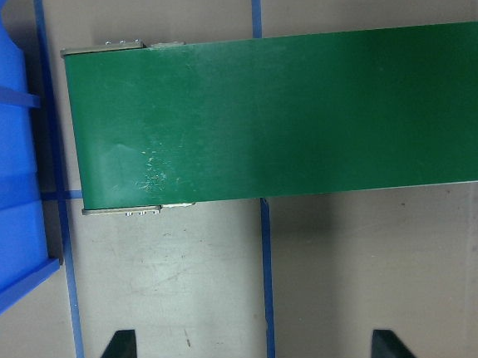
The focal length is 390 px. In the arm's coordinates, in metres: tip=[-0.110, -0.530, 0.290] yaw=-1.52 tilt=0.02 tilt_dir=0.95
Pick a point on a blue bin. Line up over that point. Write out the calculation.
Blue bin: at (4, 262)
Going straight down, the gripper lands at: (244, 222)
Error right in the picture ≈ -0.234 m
Error up in the picture ≈ -0.021 m
Picture right, in the arm's axes = (cos(yaw), sin(yaw)) = (cos(-1.52), sin(-1.52)) = (0.051, -0.999)
Picture up, in the arm's axes = (-sin(yaw), cos(yaw)) = (0.999, 0.051)
Move = error right × picture right + error up × picture up = -0.234 × (0.051, -0.999) + (-0.021) × (0.999, 0.051) = (-0.033, 0.233) m
Goal = tip + move = (-0.110, -0.530) + (-0.033, 0.233) = (-0.143, -0.297) m
Distance to move = √((-0.033)² + 0.233²) = 0.235 m
Lined up before moving (within 0.02 m)? 0.235 ≥ 0.02, so no
